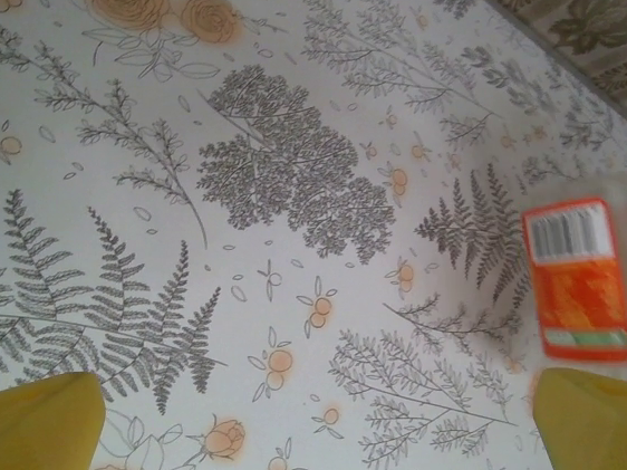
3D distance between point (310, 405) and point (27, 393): 16.8 cm
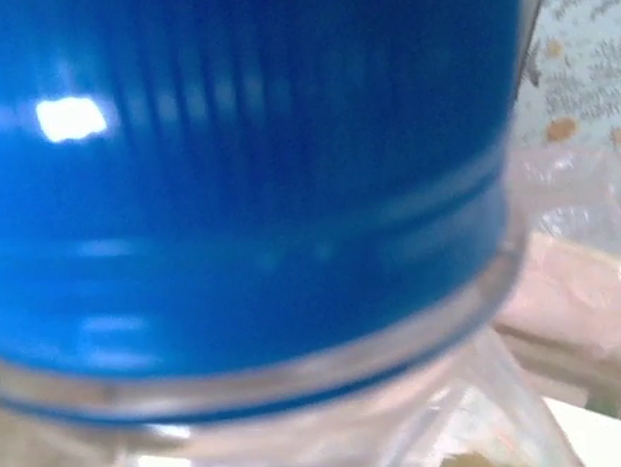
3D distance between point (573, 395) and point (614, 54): 37.5 cm
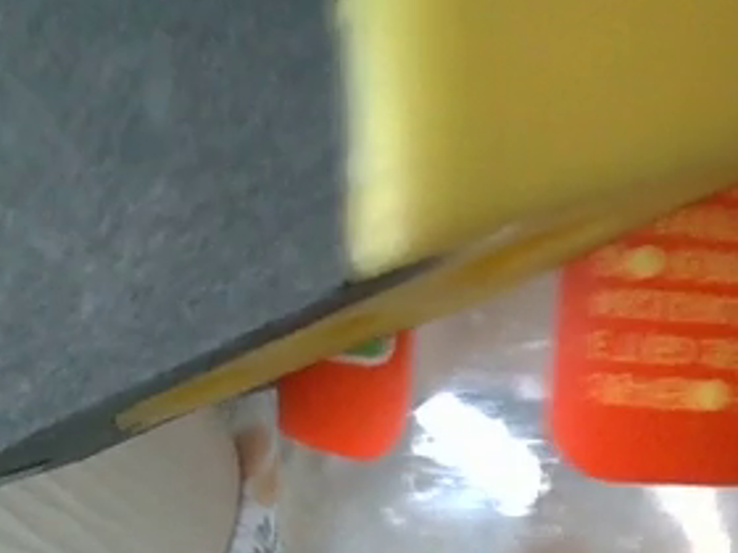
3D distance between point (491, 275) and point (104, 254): 2.3 cm
